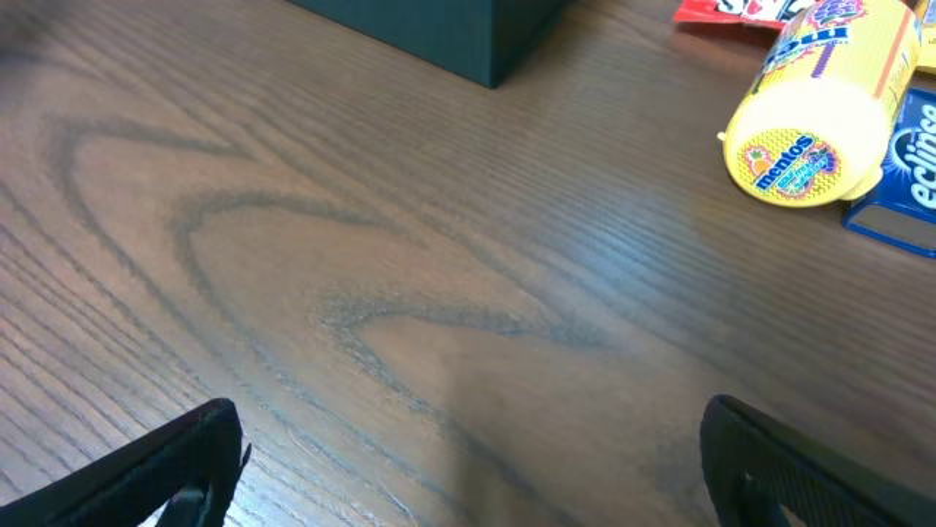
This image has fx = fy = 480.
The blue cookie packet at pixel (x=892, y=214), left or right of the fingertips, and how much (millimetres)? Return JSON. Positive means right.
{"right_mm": 177}
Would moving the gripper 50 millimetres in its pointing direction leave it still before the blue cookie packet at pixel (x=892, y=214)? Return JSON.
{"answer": true}
